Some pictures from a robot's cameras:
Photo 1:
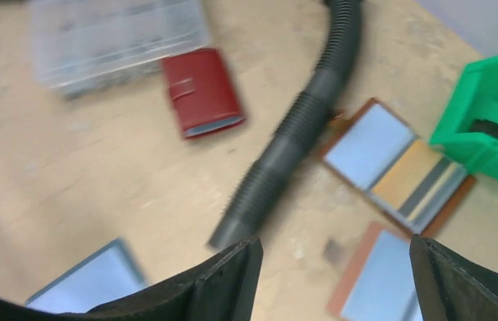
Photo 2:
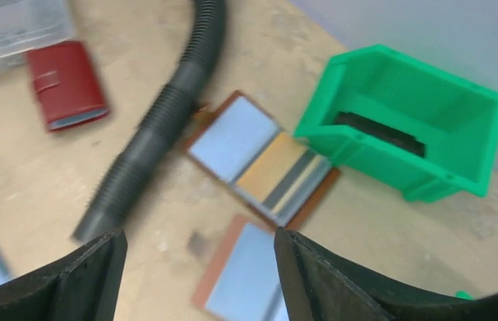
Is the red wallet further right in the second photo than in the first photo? no
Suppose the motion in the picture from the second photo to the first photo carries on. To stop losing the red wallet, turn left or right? right
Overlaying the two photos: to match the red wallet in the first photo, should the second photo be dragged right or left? right
